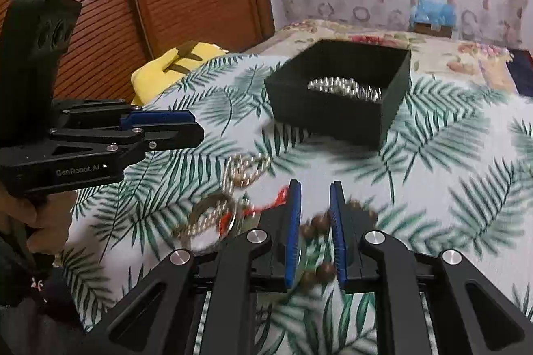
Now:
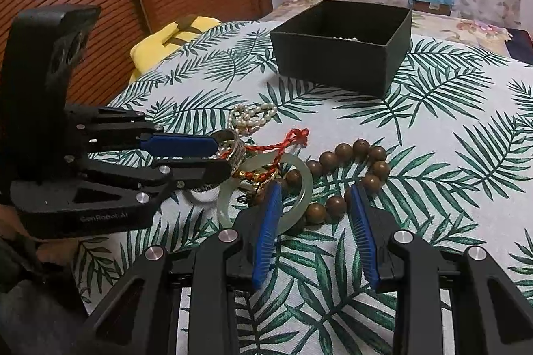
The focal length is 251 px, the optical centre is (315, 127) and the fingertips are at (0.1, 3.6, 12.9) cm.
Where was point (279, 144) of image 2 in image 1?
[272, 204]
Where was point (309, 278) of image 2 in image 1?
[298, 334]
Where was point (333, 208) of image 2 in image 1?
[323, 275]
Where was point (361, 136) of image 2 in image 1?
[353, 196]
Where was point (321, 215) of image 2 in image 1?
[311, 281]
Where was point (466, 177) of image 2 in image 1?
[456, 236]
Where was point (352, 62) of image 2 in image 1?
[347, 116]
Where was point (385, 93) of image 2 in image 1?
[381, 144]
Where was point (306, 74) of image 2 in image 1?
[301, 123]
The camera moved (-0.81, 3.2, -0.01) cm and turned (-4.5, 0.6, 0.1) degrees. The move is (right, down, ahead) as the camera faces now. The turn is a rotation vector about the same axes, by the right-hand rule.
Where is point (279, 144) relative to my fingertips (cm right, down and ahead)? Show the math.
In image 1: (272, 204)
Lens distortion: small
With the camera's turn undone = (272, 204) rotated by (4.5, -0.6, -0.1) degrees = (270, 183)
Parallax in y = 183 − 144 = 39 px
Pixels from centre = 183 − 127 = 56 px
Depth = (focal length × move down − pixels from centre × move ahead) / parallax = (251 × 3.2 − 56 × (-0.01)) / 39 = (803.2 − (-0.56)) / 39 = 803.76 / 39 = 20.6 cm
Right of the camera = (x − centre x) × depth / focal length = (279 − 315) × 20.6 / 251 = -3.0 cm
Down from the camera = (y − centre y) × depth / focal length = (144 − 127) × 20.6 / 251 = 1.4 cm
Offset = (right, down, depth) − fingertips = (-3.0, 1.4, 20.6) − (0.1, 3.6, 12.9) = (-3.1, -2.2, 7.7) cm
If I closed now, would that point be between the fingertips? no
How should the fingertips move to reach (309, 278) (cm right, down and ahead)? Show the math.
In image 1: (298, 334)
Lens distortion: too large to triangulate
Depth by eye ≈ 12.7 cm
Right of the camera ≈ -0.4 cm
Down from the camera ≈ 8.8 cm
Offset = (right, down, depth) − fingertips = (-0.4, 8.8, 12.7) − (0.1, 3.6, 12.9) = (-0.5, 5.2, -0.2) cm
If I closed now, would that point be between the fingertips? no
